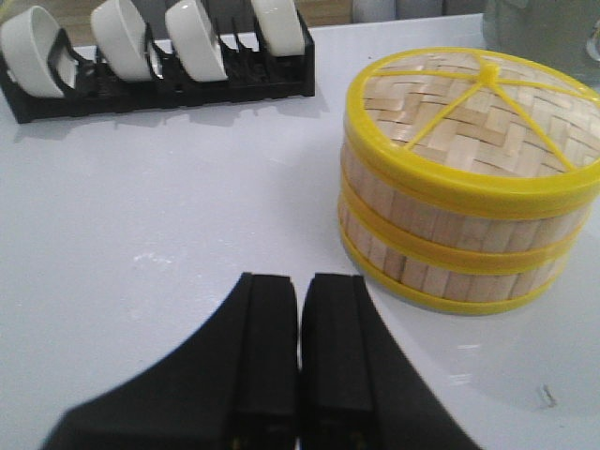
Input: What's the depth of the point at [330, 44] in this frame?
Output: That's 31.0 inches.
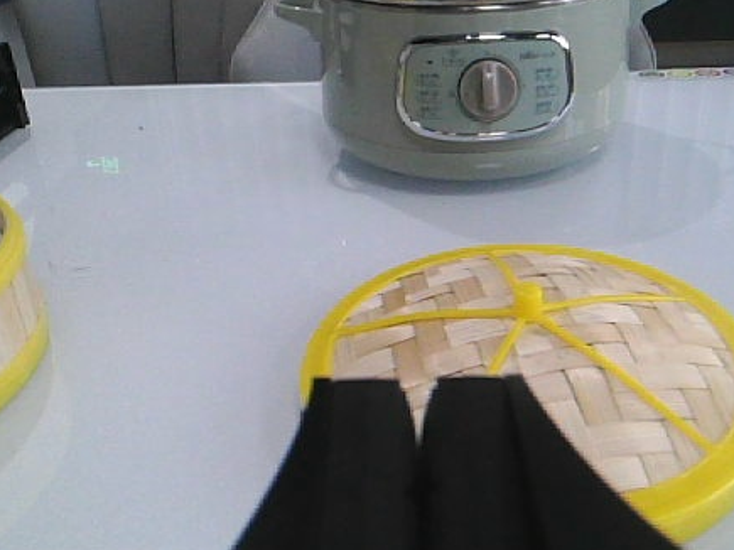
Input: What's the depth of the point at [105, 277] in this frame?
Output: That's 21.0 inches.
